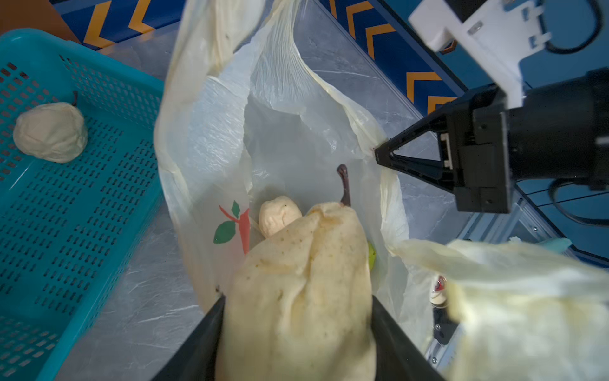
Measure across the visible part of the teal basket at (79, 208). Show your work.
Actual span ≈ 33.6 cm
Edges: (81, 46), (81, 335)
Span in the image = 335 - 46 = 289 px
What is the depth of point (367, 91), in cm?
52.8
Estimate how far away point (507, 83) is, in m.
0.131
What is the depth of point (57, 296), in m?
0.287
